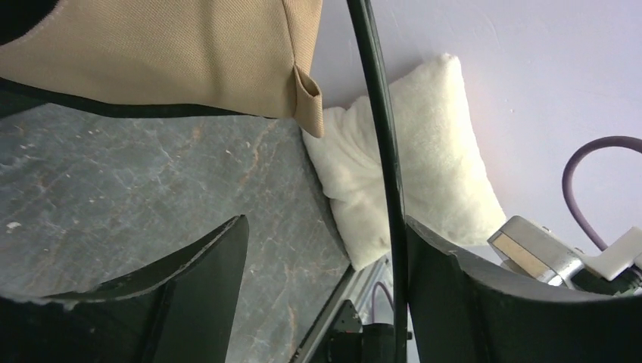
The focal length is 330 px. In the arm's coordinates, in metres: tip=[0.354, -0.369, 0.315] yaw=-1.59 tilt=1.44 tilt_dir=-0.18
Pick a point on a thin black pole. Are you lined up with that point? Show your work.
Thin black pole: at (400, 251)
Where the gripper would land, going straight down: (322, 223)
Gap right in the image ≈ 0.009 m
Gap up in the image ≈ -0.017 m
Image right, in the arm's axes = (cos(yaw), sin(yaw)) = (cos(-1.59), sin(-1.59)) = (-0.019, -1.000)
Image up, in the arm's axes = (-sin(yaw), cos(yaw)) = (1.000, -0.019)
Move = gap right · image right + gap up · image up = 0.009 · (-0.019, -1.000) + (-0.017) · (1.000, -0.019) = (-0.017, -0.009) m
Target = tip + move = (0.354, -0.369) + (-0.017, -0.009) = (0.337, -0.378) m
Distance to move = √((-0.017)² + (-0.009)²) = 0.019 m
Lined up (within 0.02 m)? 0.019 < 0.02, so yes
